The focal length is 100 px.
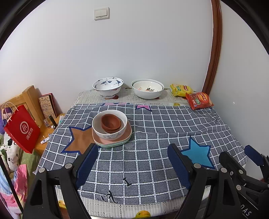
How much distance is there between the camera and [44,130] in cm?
58.8

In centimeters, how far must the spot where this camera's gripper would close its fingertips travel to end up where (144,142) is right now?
23.9

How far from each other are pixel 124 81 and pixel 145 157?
20.43 inches

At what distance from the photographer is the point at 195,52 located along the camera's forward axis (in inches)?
21.04

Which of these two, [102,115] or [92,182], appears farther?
[102,115]

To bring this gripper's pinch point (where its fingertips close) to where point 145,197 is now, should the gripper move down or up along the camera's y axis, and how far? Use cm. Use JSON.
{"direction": "down", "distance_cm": 18.8}

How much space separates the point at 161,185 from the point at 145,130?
0.22m

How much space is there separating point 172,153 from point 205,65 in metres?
0.85

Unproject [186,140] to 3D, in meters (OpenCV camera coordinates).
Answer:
(0.214, 0.096, 0.370)

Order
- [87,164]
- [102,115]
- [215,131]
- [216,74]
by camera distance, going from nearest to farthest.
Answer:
1. [87,164]
2. [102,115]
3. [215,131]
4. [216,74]

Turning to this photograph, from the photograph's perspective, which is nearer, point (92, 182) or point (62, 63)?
point (92, 182)

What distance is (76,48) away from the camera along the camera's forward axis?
1.577ft

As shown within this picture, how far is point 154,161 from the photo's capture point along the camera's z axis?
0.31m

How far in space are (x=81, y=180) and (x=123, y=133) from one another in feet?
0.91

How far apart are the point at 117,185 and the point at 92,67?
0.66m

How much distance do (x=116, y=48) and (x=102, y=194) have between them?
2.314 feet

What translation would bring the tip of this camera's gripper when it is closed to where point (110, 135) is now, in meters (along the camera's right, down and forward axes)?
(-0.069, 0.022, 0.175)

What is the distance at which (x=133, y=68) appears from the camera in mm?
616

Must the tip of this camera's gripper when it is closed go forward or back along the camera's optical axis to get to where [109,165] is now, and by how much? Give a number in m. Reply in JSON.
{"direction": "forward", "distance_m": 0.162}

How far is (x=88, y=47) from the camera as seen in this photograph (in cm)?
49.7

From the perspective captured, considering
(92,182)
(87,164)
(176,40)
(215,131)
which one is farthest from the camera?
(176,40)

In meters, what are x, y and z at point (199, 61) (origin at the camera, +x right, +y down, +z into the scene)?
(0.504, -0.419, 0.583)

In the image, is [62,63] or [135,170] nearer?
[135,170]

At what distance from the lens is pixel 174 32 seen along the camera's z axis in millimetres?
456

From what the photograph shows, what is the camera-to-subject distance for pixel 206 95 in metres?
0.53

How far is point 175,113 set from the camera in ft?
1.61

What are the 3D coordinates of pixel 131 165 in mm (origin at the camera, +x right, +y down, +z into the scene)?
(-6, 150, 298)
